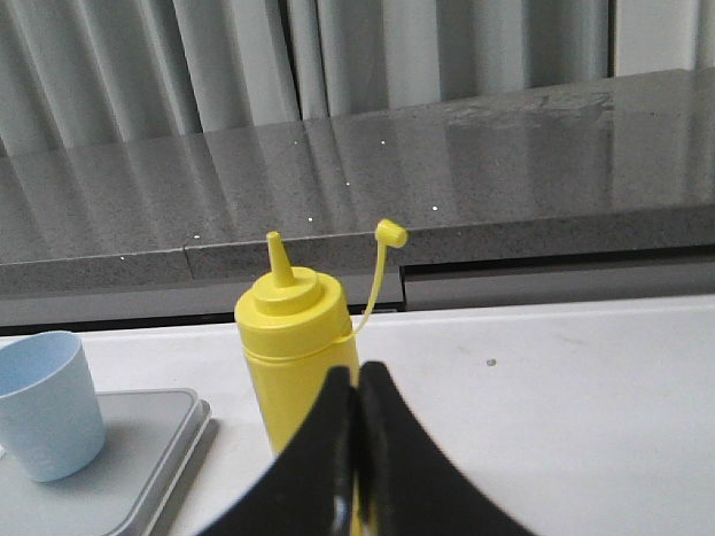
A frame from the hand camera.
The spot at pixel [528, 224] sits 20.9 inches from the camera.
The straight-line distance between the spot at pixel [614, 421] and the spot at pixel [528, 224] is 7.5 inches.
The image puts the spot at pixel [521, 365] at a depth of 19.4 inches.
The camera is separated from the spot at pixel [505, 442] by 16.5 inches.
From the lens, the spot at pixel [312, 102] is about 44.5 inches away.
